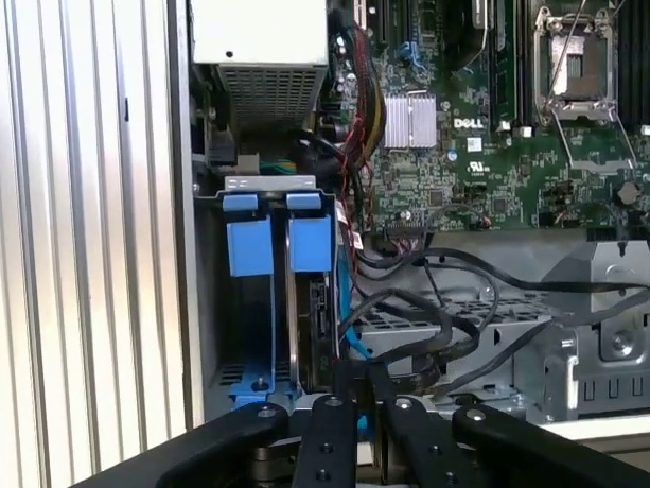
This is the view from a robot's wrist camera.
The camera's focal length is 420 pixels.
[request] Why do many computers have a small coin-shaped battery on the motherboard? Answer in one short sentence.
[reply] It keeps the clock running when the computer is unplugged.
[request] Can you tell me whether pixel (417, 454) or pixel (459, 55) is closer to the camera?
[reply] pixel (417, 454)
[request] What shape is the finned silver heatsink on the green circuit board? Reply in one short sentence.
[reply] It is roughly square when seen from above.
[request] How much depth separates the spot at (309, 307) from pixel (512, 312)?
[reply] around 0.092 m
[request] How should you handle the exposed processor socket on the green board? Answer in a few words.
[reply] Avoid touching its delicate contacts.
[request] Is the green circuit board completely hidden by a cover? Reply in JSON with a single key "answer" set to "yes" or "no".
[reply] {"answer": "no"}
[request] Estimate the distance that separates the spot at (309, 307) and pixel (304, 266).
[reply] around 0.022 m
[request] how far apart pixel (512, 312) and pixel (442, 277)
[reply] around 0.078 m
